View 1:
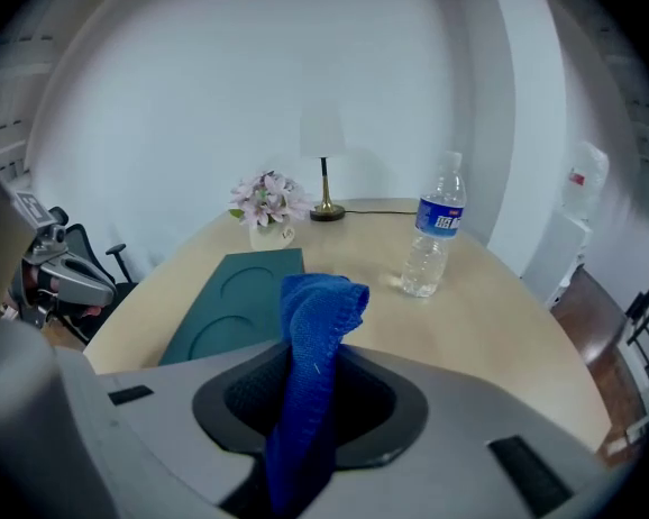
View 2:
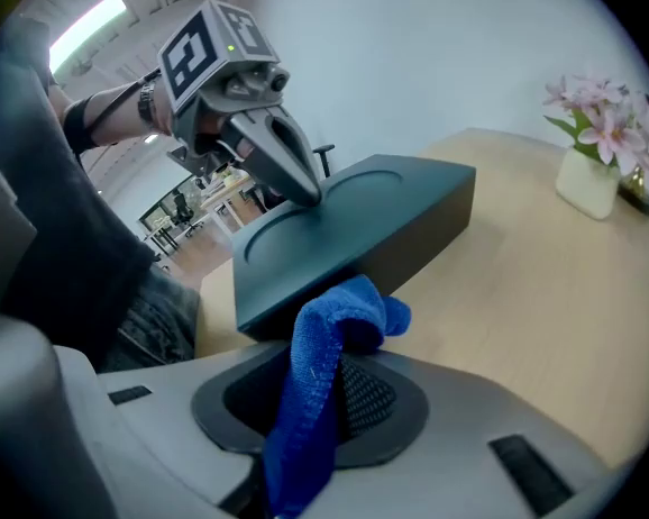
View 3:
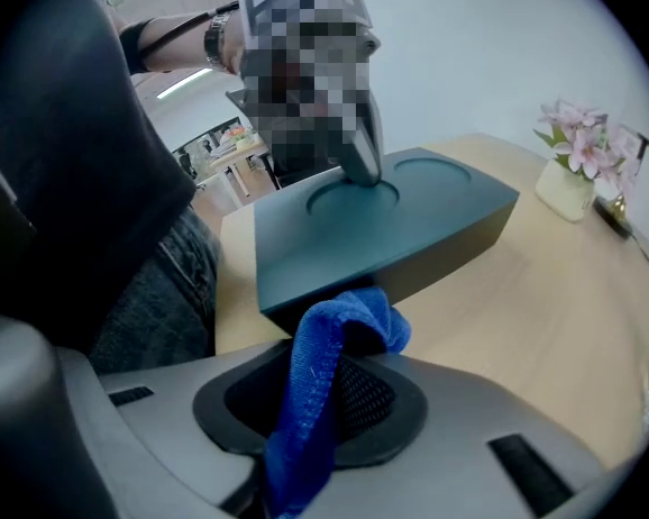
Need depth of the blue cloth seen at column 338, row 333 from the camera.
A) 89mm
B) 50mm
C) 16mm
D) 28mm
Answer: A
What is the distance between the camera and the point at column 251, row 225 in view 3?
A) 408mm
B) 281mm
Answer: B
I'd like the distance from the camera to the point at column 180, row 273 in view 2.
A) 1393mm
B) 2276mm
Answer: B
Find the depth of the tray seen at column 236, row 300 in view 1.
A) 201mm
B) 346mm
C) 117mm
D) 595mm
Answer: A
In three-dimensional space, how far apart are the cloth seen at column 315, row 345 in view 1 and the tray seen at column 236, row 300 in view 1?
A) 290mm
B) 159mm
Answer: B
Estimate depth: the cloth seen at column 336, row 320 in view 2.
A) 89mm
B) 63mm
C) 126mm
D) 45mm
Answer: A
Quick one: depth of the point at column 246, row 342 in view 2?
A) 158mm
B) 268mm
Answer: A
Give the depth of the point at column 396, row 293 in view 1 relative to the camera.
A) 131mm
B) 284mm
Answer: B
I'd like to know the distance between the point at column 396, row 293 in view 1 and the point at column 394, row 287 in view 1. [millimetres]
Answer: 18mm
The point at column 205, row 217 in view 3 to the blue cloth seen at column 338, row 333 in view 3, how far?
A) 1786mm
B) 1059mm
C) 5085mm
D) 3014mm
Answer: D
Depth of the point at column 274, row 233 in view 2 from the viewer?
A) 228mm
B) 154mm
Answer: B
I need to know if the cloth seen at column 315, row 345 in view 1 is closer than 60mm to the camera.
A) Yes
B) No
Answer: B
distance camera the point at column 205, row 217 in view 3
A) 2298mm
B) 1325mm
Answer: A
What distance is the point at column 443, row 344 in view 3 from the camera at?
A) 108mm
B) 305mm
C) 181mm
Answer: A
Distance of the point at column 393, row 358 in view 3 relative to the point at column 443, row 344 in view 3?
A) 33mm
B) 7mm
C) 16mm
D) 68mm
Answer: D
